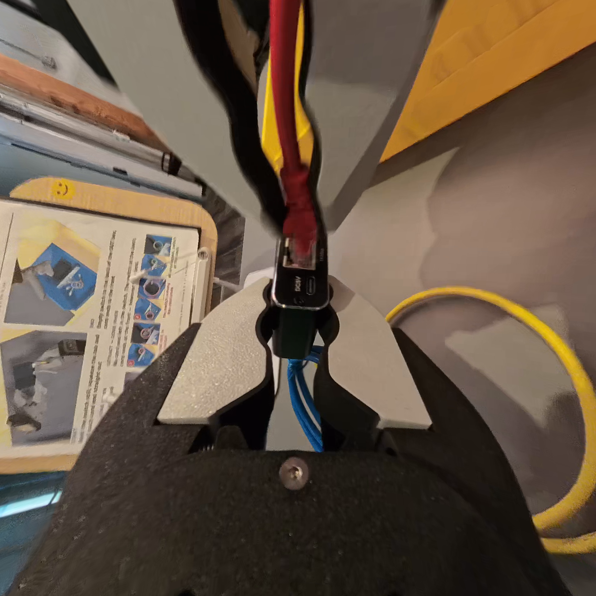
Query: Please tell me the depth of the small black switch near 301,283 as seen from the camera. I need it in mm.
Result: Approximately 98mm.
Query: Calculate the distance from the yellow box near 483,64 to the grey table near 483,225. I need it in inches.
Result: Approximately 4.2in.
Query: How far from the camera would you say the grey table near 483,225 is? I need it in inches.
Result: Approximately 7.7in.
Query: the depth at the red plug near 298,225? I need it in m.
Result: Approximately 0.087m.
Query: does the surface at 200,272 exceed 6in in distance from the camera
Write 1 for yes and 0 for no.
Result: 1
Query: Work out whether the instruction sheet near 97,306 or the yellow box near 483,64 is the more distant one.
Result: The instruction sheet.
